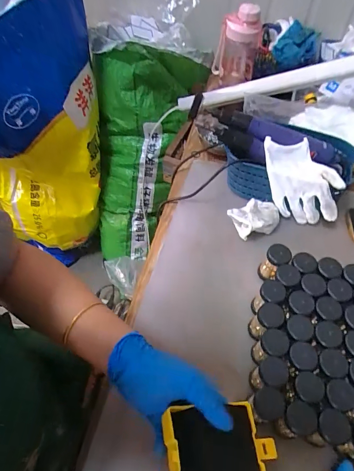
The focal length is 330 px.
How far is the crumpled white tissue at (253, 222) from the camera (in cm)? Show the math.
Edge pixels: (235, 228), (277, 209)
Real size ≈ 8.1 cm
Size in the image = √((277 − 235)² + (228 − 209)²) = 46 px
Depth = focal length × real size ÷ size in the image = 330 × 8.1 ÷ 46 = 58.1 cm
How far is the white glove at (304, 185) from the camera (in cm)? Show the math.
Edge pixels: (304, 138), (304, 224)
Real size ≈ 14.9 cm
Size in the image = 224 − 138 = 86 px
Depth = focal length × real size ÷ size in the image = 330 × 14.9 ÷ 86 = 57.2 cm
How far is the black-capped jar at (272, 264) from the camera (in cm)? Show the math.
Edge pixels: (288, 247), (259, 276)
Real size ≈ 6.3 cm
Size in the image = √((288 − 259)² + (276 − 247)²) = 41 px
Depth = focal length × real size ÷ size in the image = 330 × 6.3 ÷ 41 = 50.7 cm
